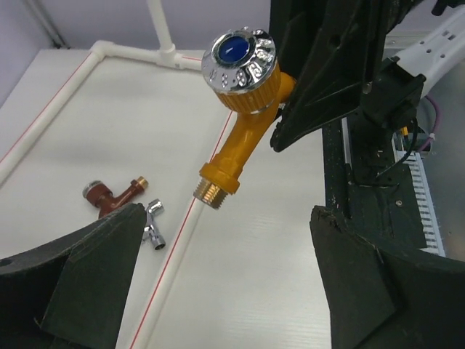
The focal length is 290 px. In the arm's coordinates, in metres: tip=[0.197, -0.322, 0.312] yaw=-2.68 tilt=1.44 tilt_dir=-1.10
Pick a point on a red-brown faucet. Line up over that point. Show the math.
Red-brown faucet: pixel (96, 192)
Where the gripper would land: (255, 300)
Offset right in the picture ≈ -0.253 m
Offset up in the picture ≈ 0.166 m
Picture right, in the arm's axes = (cos(yaw), sin(yaw)) = (cos(-2.68), sin(-2.68)) = (-0.895, -0.445)
Picture up, in the arm's axes = (-sin(yaw), cos(yaw)) = (0.445, -0.895)
Move = offset right × picture right + offset up × picture up = -0.253 × (-0.895, -0.445) + 0.166 × (0.445, -0.895) = (0.300, -0.036) m
Goal = tip + move = (0.197, -0.322) + (0.300, -0.036) = (0.497, -0.358) m
Length of the move = √(0.300² + (-0.036)²) = 0.302 m
Lined up before moving (within 0.02 m)? 0.302 ≥ 0.02, so no
